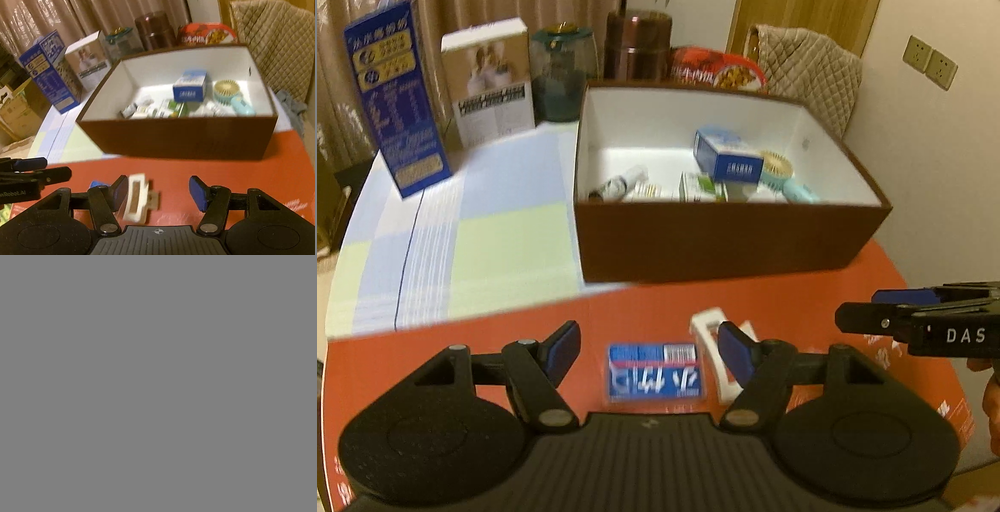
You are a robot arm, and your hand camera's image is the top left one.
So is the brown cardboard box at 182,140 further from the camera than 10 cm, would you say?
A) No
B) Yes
B)
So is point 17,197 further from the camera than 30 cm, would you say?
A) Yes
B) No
B)
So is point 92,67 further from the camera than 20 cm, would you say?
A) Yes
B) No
A)
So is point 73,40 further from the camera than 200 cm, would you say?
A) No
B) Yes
A)
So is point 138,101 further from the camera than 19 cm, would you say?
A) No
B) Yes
B)
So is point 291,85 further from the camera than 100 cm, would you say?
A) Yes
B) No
B)
